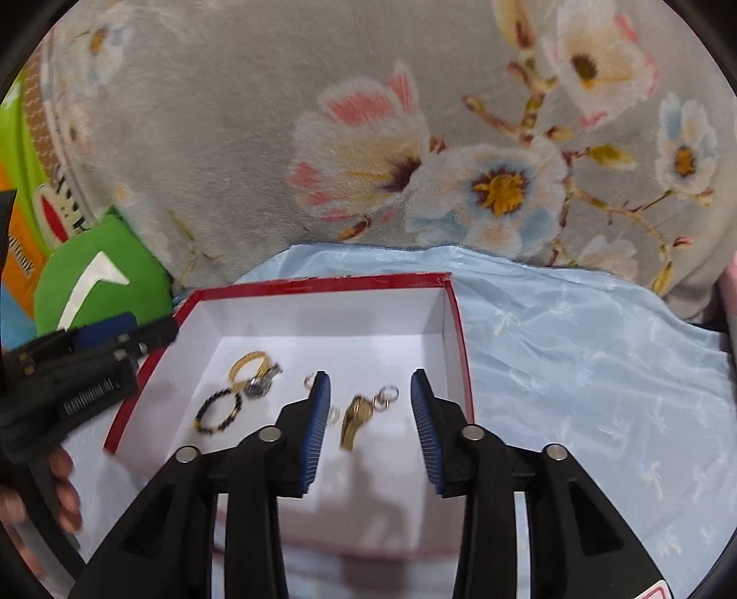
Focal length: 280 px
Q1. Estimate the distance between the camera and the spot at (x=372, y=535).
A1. Around 7.2 in.

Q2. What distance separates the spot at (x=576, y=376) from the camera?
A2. Around 10.2 in.

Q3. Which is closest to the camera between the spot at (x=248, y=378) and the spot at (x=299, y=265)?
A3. The spot at (x=248, y=378).

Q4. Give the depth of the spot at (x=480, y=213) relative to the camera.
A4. Around 12.7 in.

